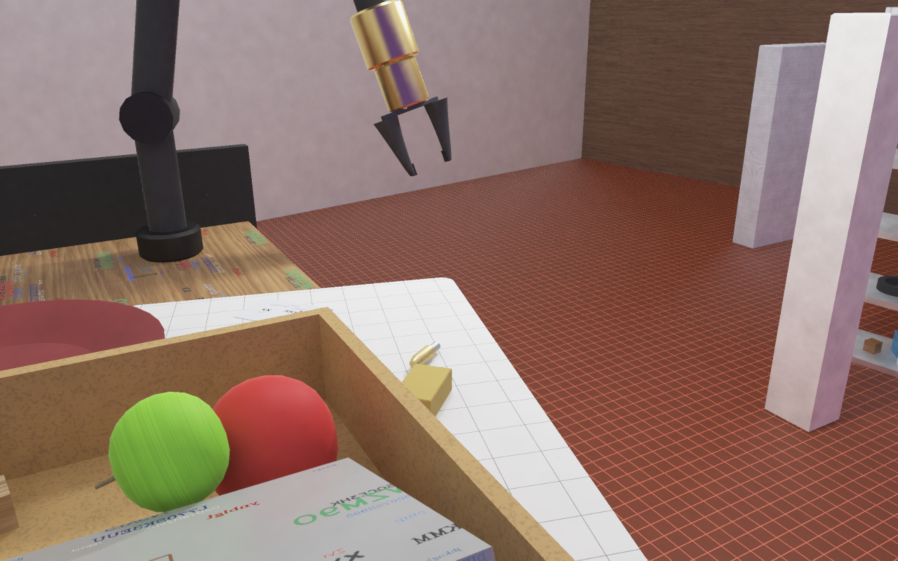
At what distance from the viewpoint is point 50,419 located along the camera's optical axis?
46.3cm

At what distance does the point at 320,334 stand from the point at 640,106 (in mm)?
4090

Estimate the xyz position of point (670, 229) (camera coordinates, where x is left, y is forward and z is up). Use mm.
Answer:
(-984, 3168, 226)

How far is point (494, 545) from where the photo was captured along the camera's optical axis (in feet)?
1.086

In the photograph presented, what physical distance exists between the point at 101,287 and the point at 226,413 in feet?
1.604

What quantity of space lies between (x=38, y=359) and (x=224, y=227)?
425mm

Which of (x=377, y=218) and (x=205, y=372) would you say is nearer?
(x=205, y=372)

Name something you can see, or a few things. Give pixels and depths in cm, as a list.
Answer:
- plug [424,354]: 61.0 cm

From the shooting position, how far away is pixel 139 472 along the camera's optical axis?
1.105ft

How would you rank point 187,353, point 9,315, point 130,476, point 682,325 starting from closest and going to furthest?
point 130,476, point 187,353, point 9,315, point 682,325

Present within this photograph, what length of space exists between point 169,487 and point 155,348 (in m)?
0.164

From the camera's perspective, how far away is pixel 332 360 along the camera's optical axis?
0.521 meters

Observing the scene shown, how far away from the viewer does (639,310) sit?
232.0 centimetres

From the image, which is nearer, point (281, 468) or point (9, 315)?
point (281, 468)

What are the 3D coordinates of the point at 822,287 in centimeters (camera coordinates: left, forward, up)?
(-80.8, 154.1, -1.4)

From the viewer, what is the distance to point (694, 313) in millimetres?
2295

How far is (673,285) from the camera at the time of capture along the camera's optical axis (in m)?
2.524

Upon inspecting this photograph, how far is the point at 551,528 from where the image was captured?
0.419m
